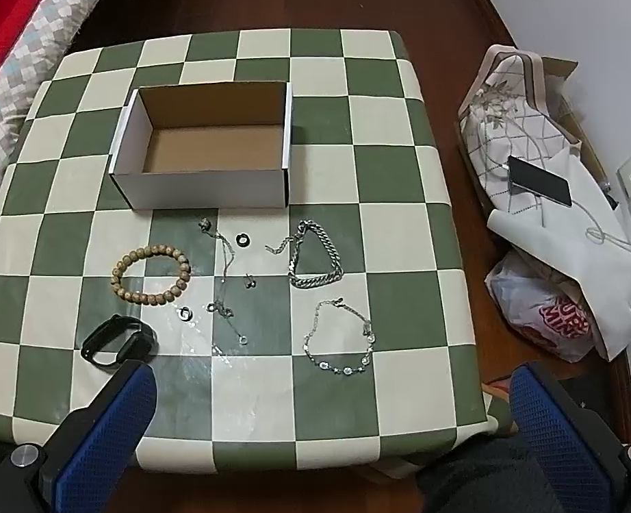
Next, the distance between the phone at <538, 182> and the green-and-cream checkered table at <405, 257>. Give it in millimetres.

496 millimetres.

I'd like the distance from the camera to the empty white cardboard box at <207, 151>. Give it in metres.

0.458 metres.

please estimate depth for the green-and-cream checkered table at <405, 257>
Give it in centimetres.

41.7 centimetres.

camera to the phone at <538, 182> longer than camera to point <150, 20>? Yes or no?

No.

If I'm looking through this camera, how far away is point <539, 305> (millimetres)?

712 millimetres.

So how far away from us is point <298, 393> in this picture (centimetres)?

36.2 centimetres.

